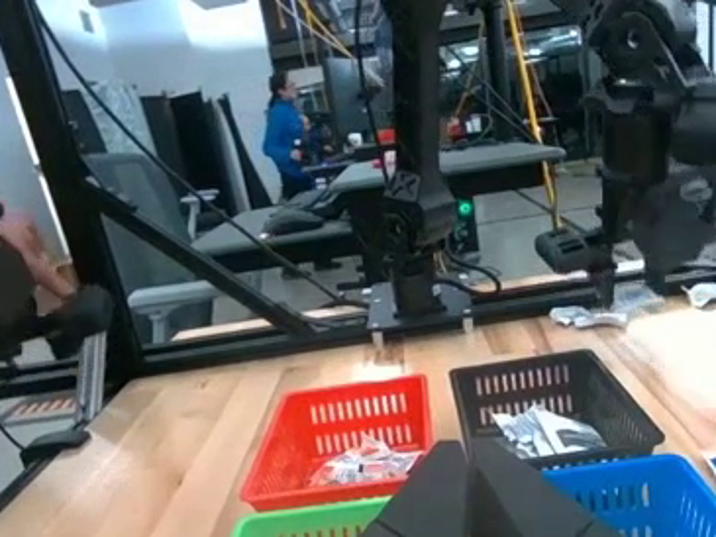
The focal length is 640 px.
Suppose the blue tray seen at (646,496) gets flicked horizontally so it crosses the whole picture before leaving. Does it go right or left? left
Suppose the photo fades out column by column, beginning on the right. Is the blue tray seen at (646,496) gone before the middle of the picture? yes
